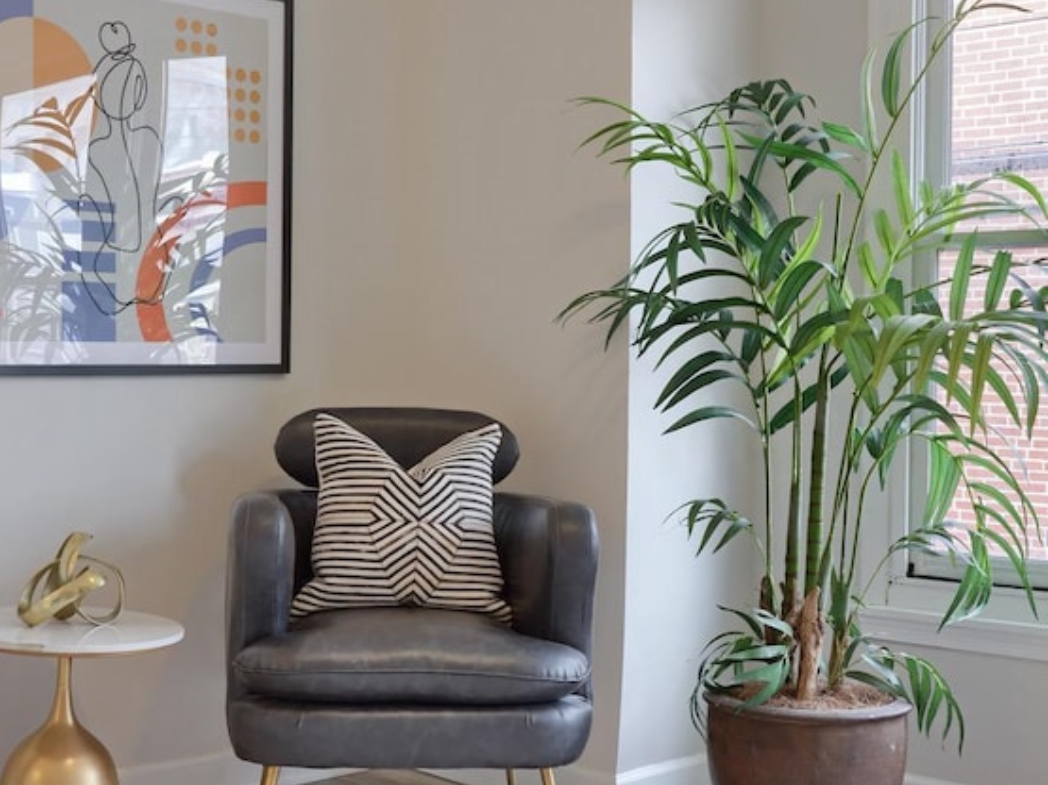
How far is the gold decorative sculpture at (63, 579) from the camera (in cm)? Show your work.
Edge pixels: (19, 597), (125, 597)
Actual span: about 20.8 cm
Span in the image = 125 - 19 = 106 px
Focal length: about 1660 px
Distance = focal length * actual span / span in the image = 1660 * 20.8 / 106 = 325.7 cm
